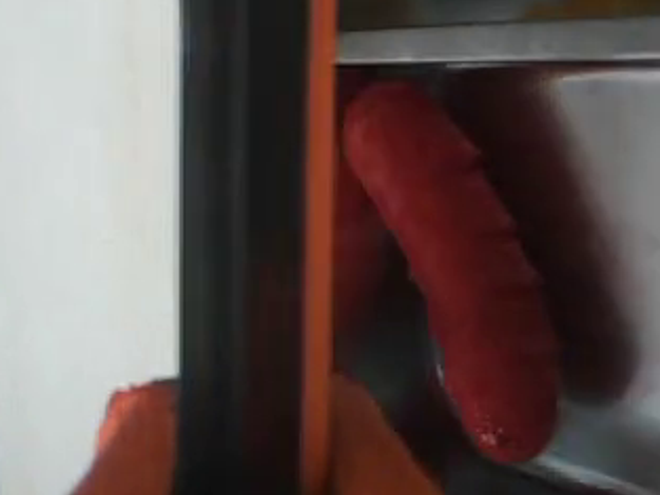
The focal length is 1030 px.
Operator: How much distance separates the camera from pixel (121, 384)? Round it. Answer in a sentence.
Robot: It's 46 cm away.
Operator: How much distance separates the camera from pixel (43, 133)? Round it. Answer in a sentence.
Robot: It's 46 cm away.
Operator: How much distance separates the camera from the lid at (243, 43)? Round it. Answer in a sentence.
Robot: It's 8 cm away.
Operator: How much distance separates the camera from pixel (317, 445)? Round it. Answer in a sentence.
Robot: It's 8 cm away.
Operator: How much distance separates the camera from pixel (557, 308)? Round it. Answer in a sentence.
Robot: It's 26 cm away.
